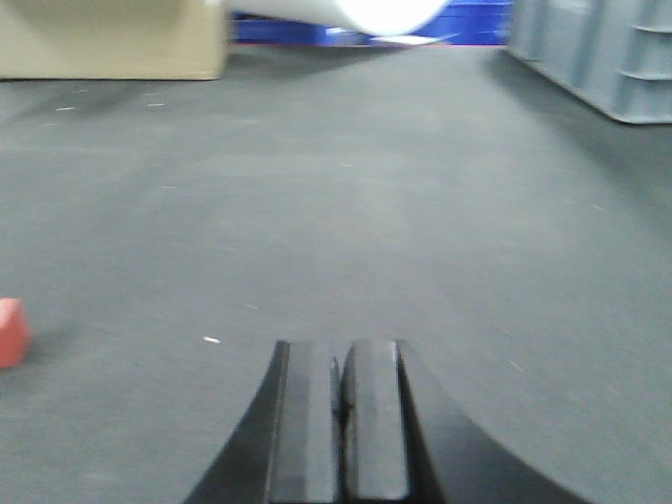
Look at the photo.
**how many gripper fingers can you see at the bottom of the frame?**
There are two, side by side.

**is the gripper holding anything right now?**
No, nothing visible between the fingers.

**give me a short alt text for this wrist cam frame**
Blurry view past the gripper's fingertips over a mostly bare dark grey surface, with assorted items around its edges.

**Would the surface at (663, 55) be more than 0.3 meters from the camera in this shot? True or false?**
true

**whats closer to the camera the surface at (275, 311) or the surface at (14, 98)**
The surface at (275, 311).

**What is the direct line distance between the surface at (14, 98) and the surface at (663, 55)?**
Estimated: 1.03 meters.

**I want to know how far the red block seen at (12, 332) is from the camera.**
Looks like 0.36 meters.

